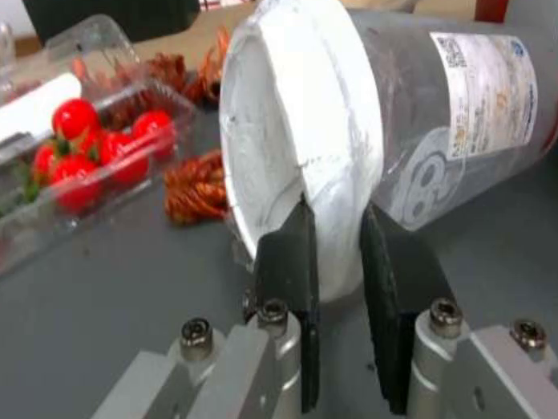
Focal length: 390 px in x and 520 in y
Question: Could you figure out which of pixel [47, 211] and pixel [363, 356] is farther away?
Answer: Pixel [47, 211].

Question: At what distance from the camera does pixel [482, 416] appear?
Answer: About 7.0 centimetres.

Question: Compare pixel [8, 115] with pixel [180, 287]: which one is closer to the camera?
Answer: Pixel [180, 287].

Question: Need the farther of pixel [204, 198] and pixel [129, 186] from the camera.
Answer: Pixel [129, 186].

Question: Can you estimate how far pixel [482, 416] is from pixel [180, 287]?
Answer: About 17.3 centimetres.

